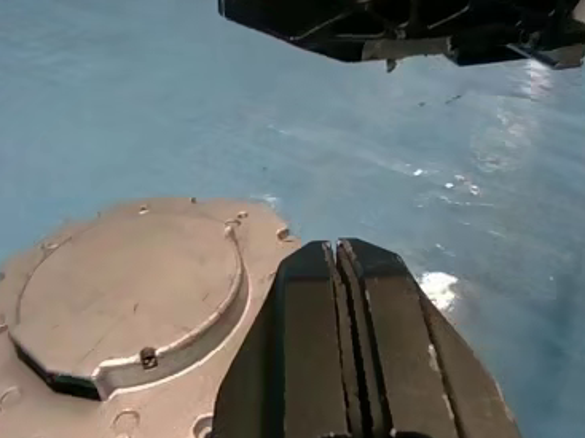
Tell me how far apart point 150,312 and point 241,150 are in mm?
171

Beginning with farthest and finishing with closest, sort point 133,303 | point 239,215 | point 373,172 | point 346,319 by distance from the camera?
1. point 373,172
2. point 239,215
3. point 133,303
4. point 346,319

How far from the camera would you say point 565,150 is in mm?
334

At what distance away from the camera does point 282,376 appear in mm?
69

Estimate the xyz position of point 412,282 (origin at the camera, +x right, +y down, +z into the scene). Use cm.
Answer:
(1.5, 0.8, 8.3)

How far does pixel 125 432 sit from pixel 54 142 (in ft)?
0.637

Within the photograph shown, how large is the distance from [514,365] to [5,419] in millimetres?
155

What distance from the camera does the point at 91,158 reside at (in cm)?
27.6

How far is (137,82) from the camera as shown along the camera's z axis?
1.121 ft

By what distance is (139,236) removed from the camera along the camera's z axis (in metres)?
0.154

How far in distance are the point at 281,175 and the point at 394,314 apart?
0.689 ft

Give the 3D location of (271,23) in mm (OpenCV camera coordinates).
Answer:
(-4, -41, 127)

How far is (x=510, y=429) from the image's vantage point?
66 millimetres

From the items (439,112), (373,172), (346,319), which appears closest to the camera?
(346,319)

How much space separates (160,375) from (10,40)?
0.316 metres

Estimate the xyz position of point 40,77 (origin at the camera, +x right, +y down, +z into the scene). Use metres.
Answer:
(-0.138, -0.078, 0.335)

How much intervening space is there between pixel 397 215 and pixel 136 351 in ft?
0.537

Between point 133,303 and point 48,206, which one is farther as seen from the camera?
point 48,206

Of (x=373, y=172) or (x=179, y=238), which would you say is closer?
(x=179, y=238)

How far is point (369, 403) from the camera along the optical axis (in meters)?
0.067

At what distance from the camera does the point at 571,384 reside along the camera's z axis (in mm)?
208

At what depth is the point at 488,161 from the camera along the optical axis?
1.035 feet

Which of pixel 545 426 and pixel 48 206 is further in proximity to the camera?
pixel 48 206
